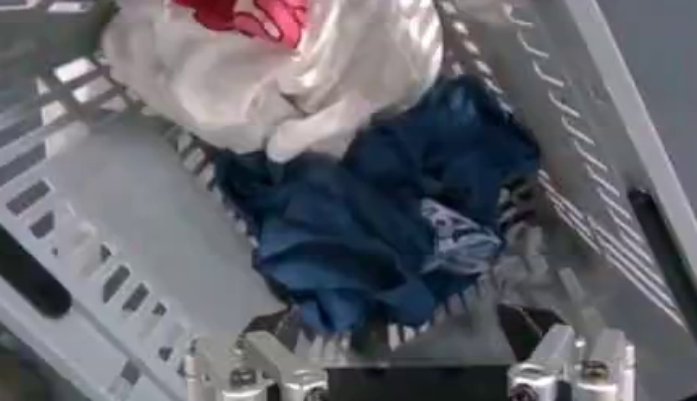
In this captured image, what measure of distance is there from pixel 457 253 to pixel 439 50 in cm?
19.3

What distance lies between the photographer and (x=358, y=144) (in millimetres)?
495

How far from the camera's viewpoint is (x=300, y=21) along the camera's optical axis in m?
0.405

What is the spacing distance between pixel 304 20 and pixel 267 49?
0.046 meters

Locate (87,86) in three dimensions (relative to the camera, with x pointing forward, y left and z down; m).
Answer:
(0.498, 0.236, -0.104)

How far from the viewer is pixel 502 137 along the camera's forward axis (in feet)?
1.612

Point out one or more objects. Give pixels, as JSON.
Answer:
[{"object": "grey laundry basket", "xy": [58, 182]}]

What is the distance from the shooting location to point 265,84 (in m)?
0.453

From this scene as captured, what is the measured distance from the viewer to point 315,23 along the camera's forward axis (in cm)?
43.0

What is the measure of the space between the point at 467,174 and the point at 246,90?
21.2 cm

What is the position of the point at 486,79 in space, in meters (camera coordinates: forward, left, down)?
(0.497, -0.131, -0.115)

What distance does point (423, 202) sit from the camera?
502mm

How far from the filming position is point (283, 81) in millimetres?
448

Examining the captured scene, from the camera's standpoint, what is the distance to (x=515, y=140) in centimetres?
48.4

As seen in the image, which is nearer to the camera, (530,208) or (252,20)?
(252,20)

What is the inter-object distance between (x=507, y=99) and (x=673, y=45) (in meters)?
0.195
